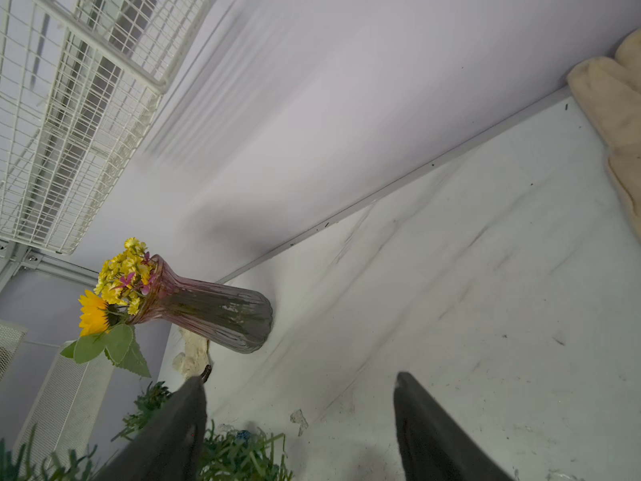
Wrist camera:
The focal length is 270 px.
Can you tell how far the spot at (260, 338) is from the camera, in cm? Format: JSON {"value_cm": 46.3}
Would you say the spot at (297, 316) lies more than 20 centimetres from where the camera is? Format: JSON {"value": true}
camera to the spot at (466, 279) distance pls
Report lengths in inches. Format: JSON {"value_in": 12.2}
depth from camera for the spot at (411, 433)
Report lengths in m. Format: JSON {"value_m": 0.086}
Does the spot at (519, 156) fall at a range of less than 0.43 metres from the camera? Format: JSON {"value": true}
